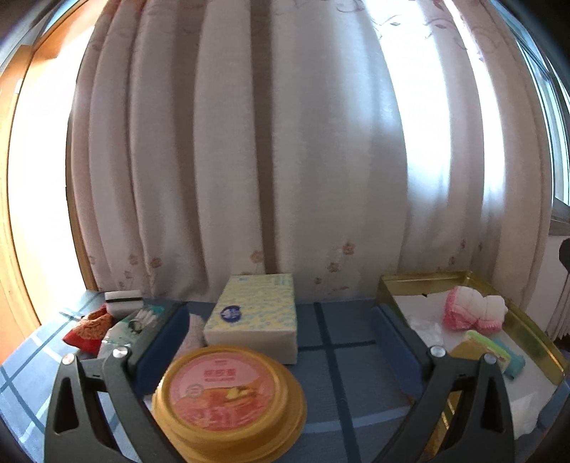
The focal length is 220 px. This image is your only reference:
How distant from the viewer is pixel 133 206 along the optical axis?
29.0 cm

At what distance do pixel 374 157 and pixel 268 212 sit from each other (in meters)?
0.163

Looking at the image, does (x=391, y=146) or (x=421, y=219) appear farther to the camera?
(x=421, y=219)

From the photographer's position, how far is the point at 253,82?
0.230 meters

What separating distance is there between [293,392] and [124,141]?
1.266 feet

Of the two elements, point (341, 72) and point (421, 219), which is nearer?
point (341, 72)

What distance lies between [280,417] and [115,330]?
0.698 feet

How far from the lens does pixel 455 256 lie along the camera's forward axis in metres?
0.304

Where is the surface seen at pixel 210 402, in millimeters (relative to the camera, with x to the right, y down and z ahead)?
(-46, 106, 112)

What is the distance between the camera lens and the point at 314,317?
29.4 centimetres

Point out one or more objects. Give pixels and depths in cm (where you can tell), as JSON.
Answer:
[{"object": "grey cloth", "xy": [191, 337]}, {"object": "yellow tissue box", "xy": [255, 315], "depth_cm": 21.2}, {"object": "white-and-black block", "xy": [123, 297], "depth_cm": 23.6}, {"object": "red pouch", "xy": [89, 328]}, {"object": "tray", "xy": [420, 280], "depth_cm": 29.8}, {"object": "round yellow tub", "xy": [228, 397], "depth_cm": 11.8}]

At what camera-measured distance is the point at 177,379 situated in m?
0.128

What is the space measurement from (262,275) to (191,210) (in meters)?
0.138

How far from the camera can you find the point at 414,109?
0.786 feet

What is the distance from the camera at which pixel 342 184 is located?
0.889 feet

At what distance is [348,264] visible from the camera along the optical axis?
1.037ft

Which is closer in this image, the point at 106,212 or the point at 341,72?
the point at 341,72

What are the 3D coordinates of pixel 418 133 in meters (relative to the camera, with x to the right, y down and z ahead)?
(0.211, -0.168, 0.250)
